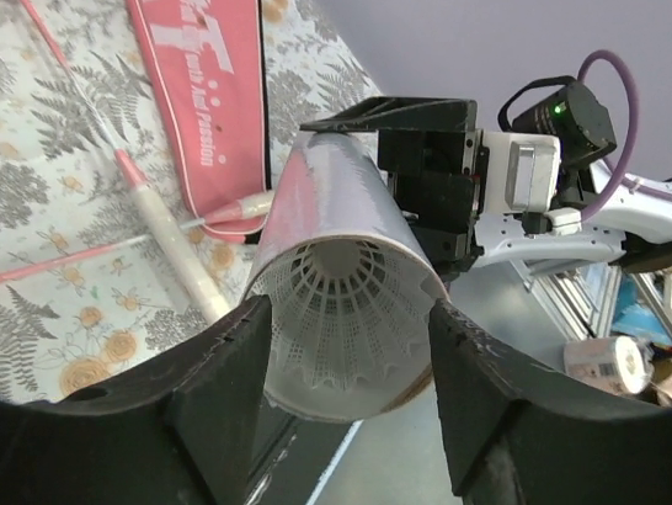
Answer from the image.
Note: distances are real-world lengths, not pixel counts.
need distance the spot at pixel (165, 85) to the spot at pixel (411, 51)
~17.7 in
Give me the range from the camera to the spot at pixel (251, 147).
~24.0 in
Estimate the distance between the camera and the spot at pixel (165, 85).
~22.0 in
